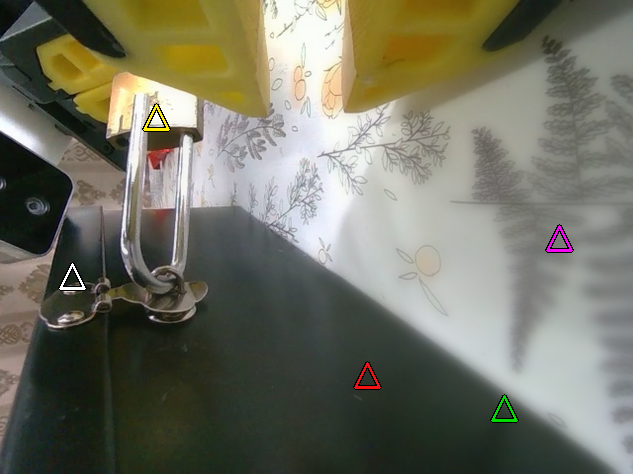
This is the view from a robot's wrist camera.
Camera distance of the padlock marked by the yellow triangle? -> 12.9cm
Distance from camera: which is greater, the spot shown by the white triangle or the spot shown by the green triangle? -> the spot shown by the white triangle
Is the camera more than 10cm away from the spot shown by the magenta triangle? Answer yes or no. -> no
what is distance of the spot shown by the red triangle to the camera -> 7.6cm
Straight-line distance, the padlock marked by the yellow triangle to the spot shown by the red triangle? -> 10.7cm
